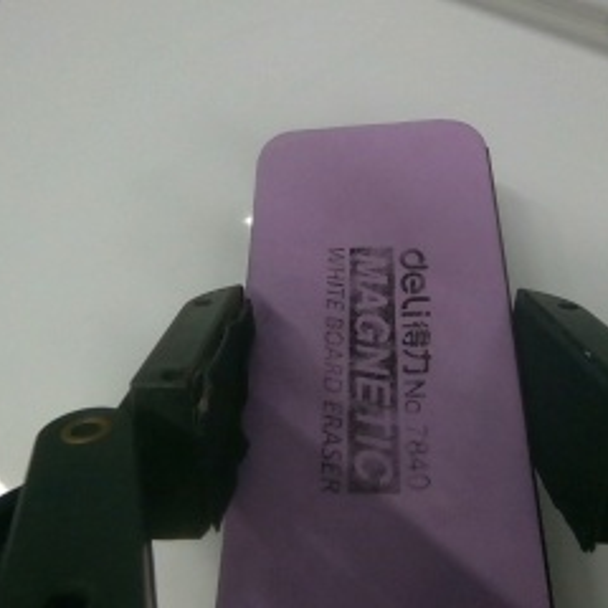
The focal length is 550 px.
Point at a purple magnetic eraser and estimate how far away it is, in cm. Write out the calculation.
Position in the image: (381, 513)
Endpoints: (252, 364), (515, 364)
Size in the image = 515 - 252 = 263 px
True size: about 4.1 cm
Depth = focal length * true size / size in the image = 550 * 4.1 / 263 = 8.6 cm
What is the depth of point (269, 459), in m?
0.083
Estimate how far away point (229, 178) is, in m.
0.160
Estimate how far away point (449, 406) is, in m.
0.082
